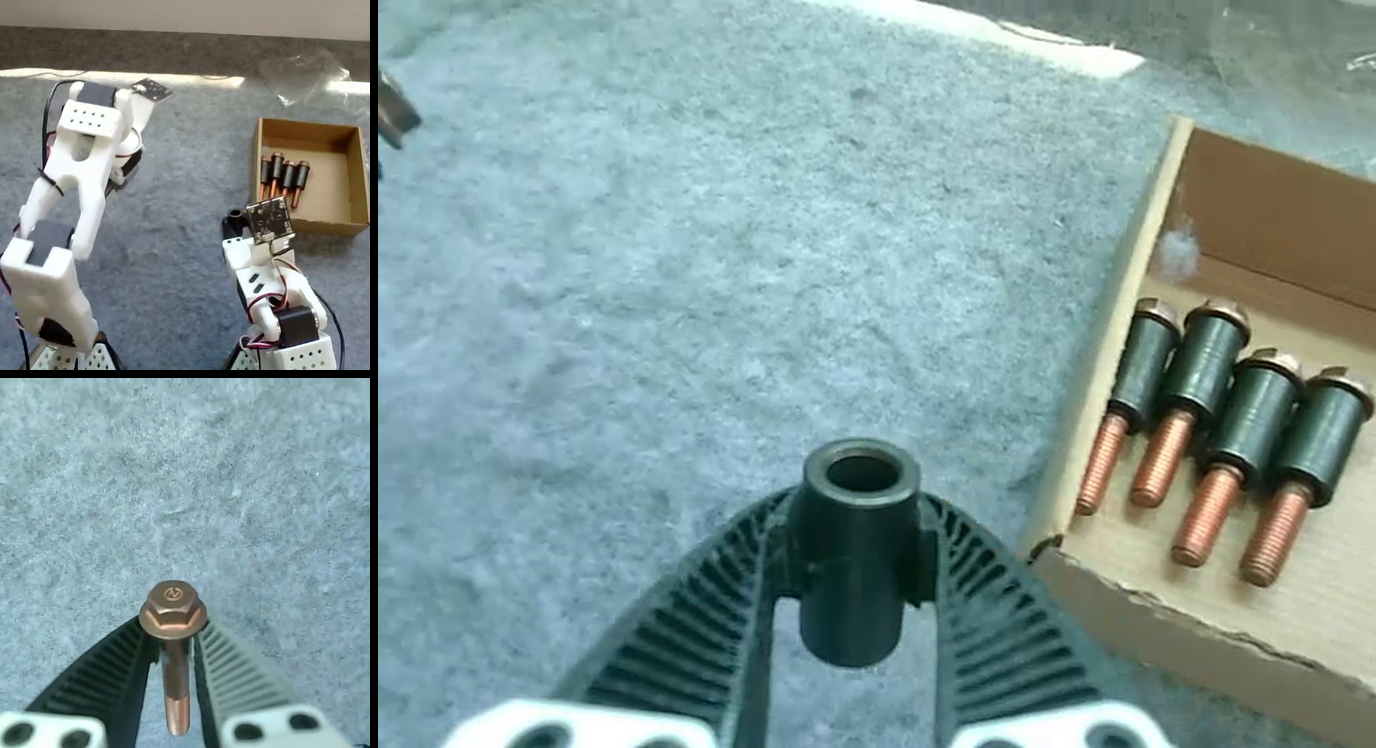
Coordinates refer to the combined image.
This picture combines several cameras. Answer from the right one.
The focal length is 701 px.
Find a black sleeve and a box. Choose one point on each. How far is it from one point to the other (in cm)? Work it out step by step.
Black sleeve: at (858, 538), depth: about 10.9 cm
Box: at (1282, 205), depth: about 23.1 cm
Gap across the image: about 15.5 cm
Depth gap = 23.1 - 10.9 = 12.2 cm
Total distance = sqrt(gap across the image^2 + depth gap^2) = sqrt(15.5^2 + 12.2^2) = 19.7 cm
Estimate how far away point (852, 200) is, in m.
0.265
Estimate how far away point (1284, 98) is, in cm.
31.0
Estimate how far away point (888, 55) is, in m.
0.315
